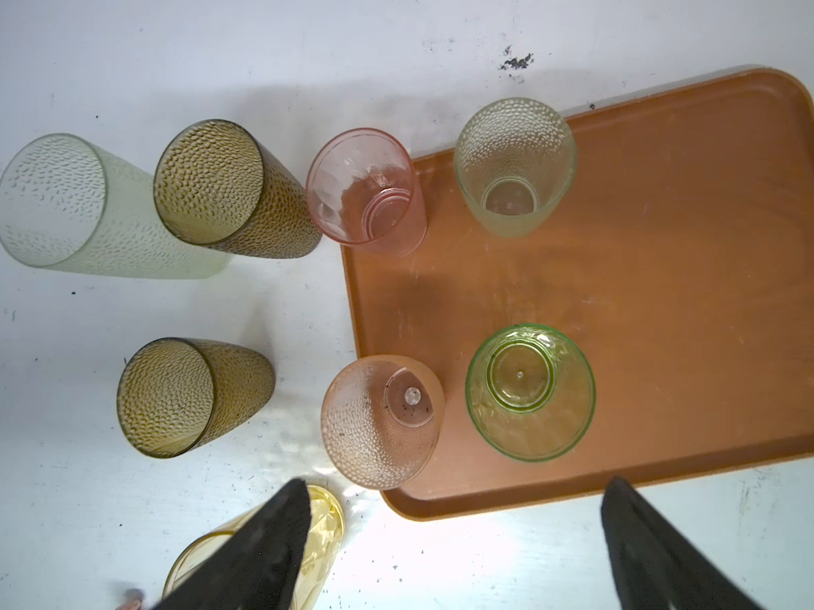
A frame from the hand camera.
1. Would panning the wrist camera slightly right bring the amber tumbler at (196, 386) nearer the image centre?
No
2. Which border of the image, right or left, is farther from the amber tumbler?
Right
